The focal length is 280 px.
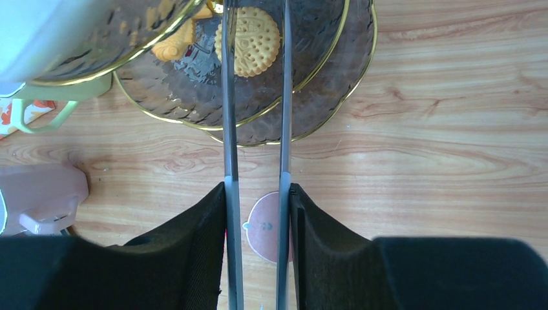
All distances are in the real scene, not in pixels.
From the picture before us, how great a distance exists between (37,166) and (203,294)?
376mm

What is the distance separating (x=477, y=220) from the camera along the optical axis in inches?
10.84

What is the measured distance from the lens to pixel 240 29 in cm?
18.9

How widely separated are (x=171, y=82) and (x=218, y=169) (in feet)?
0.500

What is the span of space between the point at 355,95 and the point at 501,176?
0.161 metres

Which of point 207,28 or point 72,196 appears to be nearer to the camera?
point 207,28

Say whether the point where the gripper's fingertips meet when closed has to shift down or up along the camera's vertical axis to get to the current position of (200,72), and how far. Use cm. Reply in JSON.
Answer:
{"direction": "up", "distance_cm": 8.2}

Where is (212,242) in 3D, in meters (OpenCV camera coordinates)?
(-0.022, 0.033, 0.103)

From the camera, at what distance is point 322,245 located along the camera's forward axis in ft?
0.223

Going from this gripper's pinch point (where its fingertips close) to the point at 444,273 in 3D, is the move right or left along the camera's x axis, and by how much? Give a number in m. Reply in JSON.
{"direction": "right", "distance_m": 0.026}

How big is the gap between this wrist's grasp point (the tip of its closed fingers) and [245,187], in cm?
19.4

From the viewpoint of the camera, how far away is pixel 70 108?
34.8 cm

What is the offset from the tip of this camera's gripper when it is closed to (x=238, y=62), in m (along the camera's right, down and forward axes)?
(-0.017, -0.084, 0.047)

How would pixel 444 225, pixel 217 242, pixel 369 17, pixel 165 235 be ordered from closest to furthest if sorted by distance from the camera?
1. pixel 165 235
2. pixel 217 242
3. pixel 369 17
4. pixel 444 225

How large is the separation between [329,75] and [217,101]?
12.5 cm

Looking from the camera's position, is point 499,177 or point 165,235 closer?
point 165,235

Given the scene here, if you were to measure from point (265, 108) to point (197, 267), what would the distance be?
0.133m

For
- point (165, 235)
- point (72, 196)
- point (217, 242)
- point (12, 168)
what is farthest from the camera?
point (72, 196)

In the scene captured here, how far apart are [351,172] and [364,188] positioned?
23 millimetres

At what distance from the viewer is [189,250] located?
73mm

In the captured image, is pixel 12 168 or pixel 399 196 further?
pixel 12 168

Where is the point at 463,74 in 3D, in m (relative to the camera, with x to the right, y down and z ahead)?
(0.187, -0.077, 0.267)

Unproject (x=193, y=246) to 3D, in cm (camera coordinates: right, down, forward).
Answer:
(-2.2, 2.6, 7.8)

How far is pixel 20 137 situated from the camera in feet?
1.427

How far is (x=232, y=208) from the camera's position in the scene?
133 millimetres

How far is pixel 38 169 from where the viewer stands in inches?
13.48

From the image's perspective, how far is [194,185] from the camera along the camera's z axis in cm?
35.8
